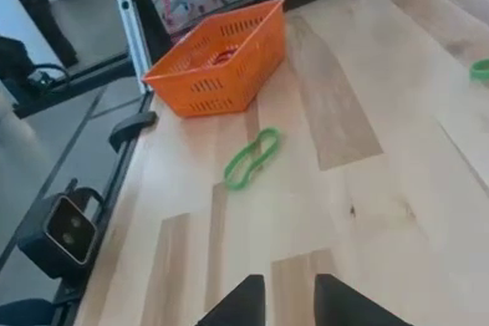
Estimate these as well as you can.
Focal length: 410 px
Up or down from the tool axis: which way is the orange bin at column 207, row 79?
Up

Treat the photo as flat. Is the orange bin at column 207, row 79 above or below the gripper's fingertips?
Above

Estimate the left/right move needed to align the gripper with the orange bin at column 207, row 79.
Left 0.053 meters

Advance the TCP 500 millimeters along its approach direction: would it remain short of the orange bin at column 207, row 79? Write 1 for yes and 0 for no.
0

